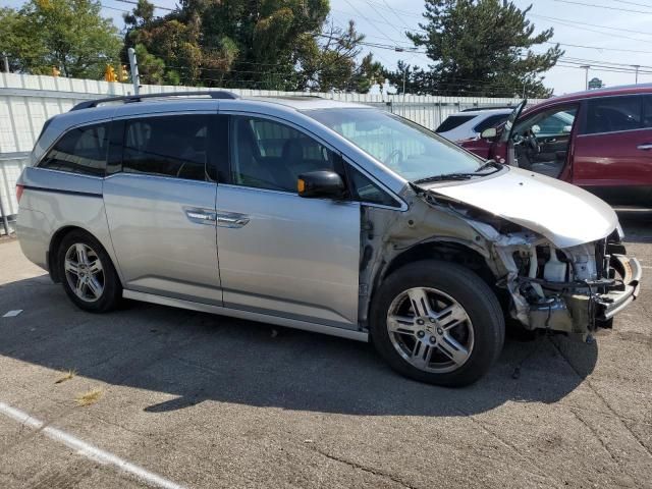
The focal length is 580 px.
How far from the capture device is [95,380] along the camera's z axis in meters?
3.91

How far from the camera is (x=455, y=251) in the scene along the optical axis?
3.59m

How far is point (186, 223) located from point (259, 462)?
2000 mm

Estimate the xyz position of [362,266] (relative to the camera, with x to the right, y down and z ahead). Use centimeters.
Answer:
(23, 14, 368)

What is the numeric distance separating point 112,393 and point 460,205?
247cm

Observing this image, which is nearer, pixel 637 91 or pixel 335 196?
pixel 335 196

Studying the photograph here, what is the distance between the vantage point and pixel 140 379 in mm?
3895

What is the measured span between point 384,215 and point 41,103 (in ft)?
25.5

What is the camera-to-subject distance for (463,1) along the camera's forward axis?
4169cm

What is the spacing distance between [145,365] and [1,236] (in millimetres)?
6303

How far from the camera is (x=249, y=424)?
10.7 feet

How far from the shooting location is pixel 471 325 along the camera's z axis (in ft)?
11.2

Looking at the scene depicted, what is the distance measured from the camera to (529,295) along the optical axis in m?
3.40

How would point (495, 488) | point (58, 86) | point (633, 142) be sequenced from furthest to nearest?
point (58, 86), point (633, 142), point (495, 488)

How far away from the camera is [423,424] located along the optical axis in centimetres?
315

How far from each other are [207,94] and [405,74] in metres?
43.7

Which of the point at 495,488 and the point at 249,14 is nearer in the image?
the point at 495,488

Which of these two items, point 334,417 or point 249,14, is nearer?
point 334,417

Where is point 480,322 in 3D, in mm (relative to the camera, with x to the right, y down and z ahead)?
(890, 450, 3355)

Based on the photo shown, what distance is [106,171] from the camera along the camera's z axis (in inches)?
191

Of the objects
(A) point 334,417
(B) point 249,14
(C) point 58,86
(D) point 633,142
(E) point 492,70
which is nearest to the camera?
(A) point 334,417

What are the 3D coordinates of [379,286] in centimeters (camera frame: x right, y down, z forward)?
(34, 27, 368)

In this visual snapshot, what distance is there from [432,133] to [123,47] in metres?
42.5
